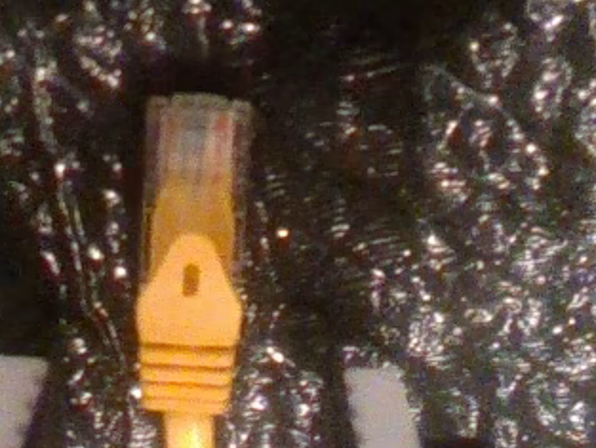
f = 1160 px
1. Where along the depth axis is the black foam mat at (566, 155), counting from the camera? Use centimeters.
14.4 cm
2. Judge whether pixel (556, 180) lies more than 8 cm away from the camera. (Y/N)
Y
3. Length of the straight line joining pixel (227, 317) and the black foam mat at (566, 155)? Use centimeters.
4.6 cm
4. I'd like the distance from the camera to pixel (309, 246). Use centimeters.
14.5 cm
